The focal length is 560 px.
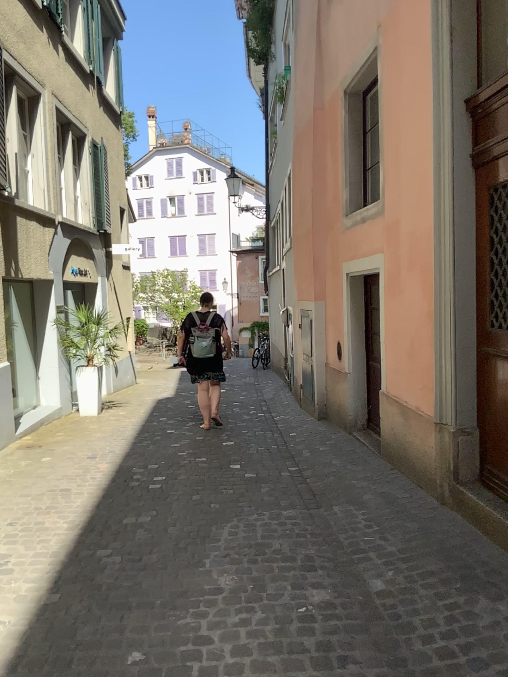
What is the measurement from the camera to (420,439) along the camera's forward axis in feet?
12.8

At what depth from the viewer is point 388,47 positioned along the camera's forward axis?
4.31 m

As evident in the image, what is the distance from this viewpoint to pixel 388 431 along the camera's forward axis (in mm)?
4582

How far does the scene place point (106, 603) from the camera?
260cm

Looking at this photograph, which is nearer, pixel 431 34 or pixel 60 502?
pixel 431 34

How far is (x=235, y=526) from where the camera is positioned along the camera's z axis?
139 inches

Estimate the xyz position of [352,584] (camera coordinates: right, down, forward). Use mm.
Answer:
(469, 1202, 2734)

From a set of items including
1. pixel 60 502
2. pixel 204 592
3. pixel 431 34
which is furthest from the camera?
pixel 60 502

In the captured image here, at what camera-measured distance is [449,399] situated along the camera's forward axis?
3.52 meters

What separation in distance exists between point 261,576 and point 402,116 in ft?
10.7

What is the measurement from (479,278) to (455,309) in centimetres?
25

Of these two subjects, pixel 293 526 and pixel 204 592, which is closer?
pixel 204 592

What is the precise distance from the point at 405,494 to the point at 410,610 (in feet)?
4.74

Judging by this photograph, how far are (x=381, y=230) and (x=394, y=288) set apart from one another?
0.58 meters

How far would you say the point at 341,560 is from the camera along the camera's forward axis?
300 cm

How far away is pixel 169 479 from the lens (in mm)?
4594

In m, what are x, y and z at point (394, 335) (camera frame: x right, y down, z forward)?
(1.09, -0.01, 4.41)

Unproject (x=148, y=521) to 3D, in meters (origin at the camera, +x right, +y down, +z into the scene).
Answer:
(-0.69, 1.19, 3.64)

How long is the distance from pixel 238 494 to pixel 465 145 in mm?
2805

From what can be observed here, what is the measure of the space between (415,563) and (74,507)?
2.32 metres

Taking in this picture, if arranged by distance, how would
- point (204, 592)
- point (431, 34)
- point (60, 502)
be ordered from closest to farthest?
point (204, 592)
point (431, 34)
point (60, 502)

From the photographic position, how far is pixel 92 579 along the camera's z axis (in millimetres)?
2834
